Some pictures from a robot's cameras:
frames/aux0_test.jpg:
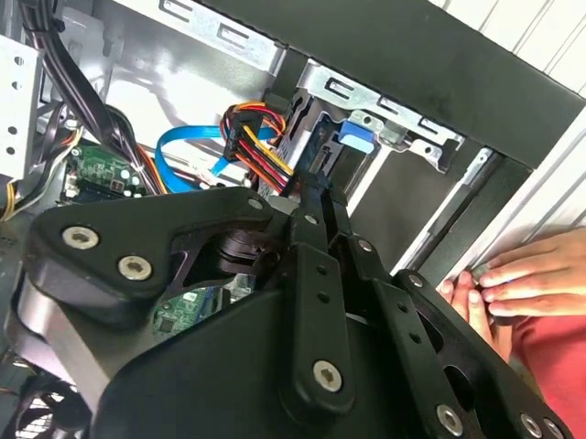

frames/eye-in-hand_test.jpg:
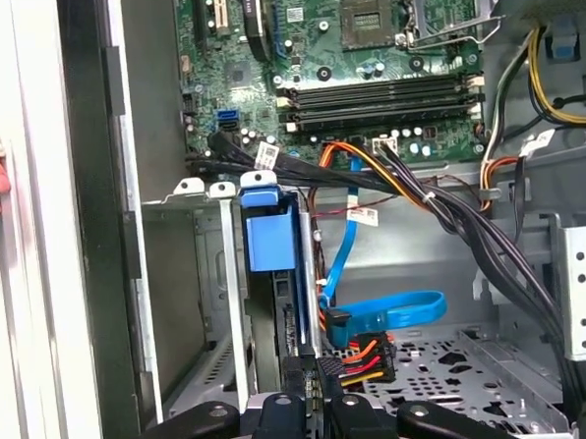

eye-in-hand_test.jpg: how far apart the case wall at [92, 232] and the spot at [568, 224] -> 254 millimetres.
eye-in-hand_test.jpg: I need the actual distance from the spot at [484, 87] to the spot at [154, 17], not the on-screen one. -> 264 millimetres.
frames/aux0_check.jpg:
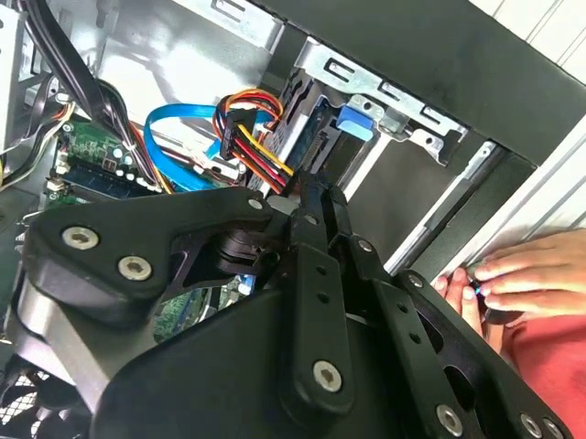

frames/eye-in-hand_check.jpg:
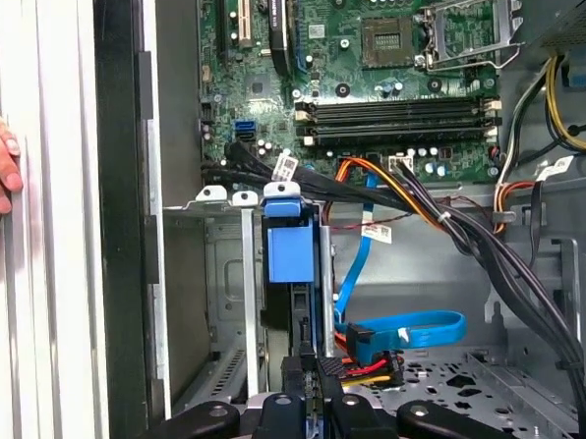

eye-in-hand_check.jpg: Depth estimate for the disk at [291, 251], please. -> 186 millimetres.
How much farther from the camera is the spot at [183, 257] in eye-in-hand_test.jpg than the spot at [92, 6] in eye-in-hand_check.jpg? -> 129 millimetres.
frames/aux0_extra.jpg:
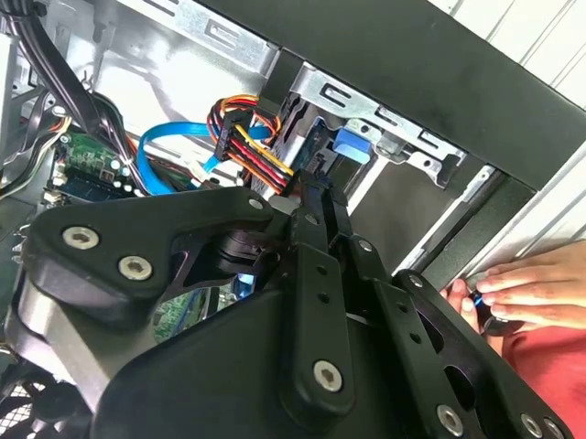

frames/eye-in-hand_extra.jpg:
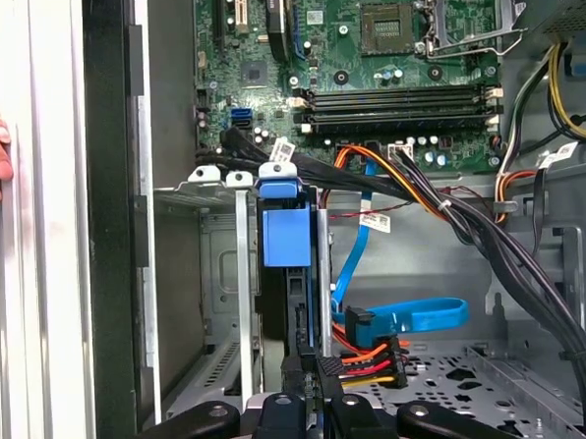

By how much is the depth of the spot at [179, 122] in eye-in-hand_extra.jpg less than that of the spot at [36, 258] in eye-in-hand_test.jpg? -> 90 millimetres.
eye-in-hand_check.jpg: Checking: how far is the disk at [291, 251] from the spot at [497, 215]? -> 195 millimetres.
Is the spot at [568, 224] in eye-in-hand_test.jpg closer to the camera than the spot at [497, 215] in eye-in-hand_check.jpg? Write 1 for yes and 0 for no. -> 1
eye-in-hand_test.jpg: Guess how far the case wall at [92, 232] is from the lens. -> 174 millimetres.
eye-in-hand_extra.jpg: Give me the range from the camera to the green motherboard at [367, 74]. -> 319 millimetres.
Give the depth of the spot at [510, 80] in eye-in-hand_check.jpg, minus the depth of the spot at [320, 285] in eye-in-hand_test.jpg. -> 60 millimetres.
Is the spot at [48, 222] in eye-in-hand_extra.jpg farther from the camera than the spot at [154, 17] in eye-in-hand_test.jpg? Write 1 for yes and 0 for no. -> 1
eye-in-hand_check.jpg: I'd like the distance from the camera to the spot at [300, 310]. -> 190 millimetres.
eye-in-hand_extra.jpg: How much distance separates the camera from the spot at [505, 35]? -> 294 millimetres.
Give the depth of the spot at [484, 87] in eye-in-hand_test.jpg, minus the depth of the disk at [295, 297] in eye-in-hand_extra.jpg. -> 142 millimetres.
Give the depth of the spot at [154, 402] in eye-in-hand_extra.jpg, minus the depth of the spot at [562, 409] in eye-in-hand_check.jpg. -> -68 millimetres.
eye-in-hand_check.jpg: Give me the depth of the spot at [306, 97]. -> 329 millimetres.
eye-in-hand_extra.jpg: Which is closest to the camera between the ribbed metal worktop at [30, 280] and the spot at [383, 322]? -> The spot at [383, 322].
